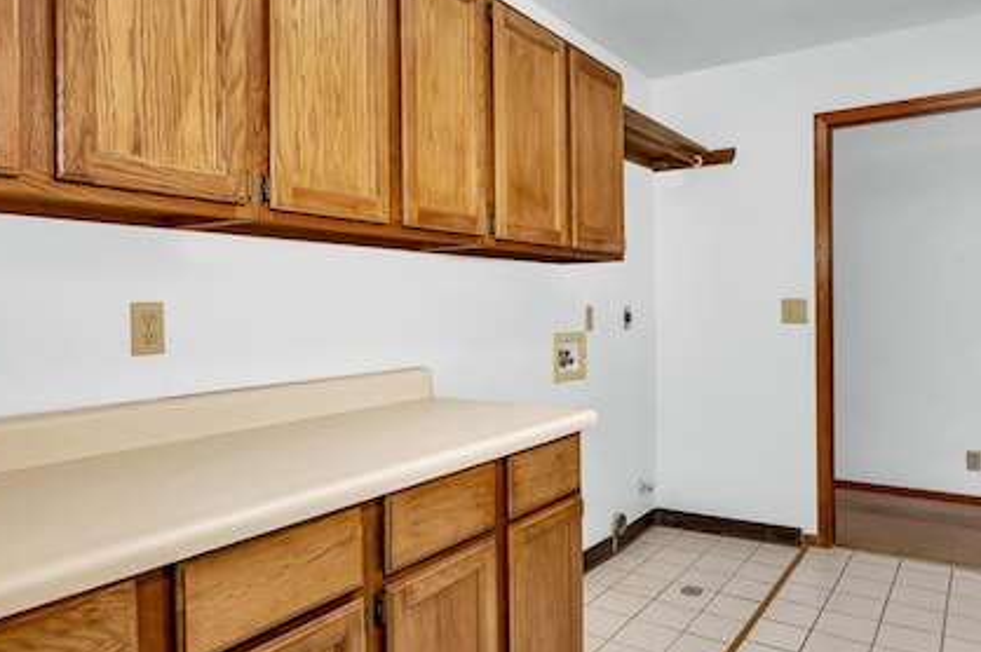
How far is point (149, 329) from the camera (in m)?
1.568
